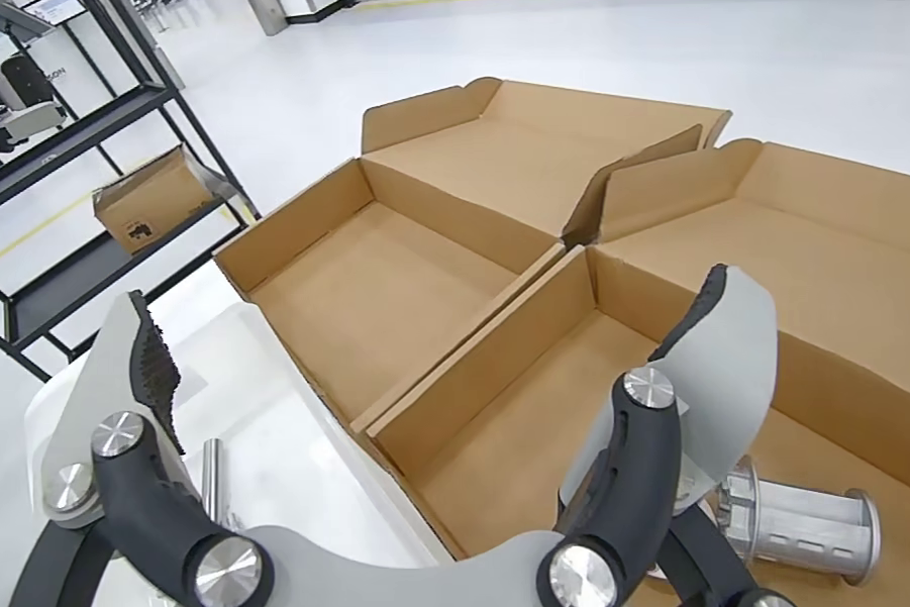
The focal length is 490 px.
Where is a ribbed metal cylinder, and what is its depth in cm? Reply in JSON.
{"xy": [801, 525], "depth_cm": 22.6}
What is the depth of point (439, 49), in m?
2.84
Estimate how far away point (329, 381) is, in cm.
44.6
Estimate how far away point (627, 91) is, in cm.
175.5
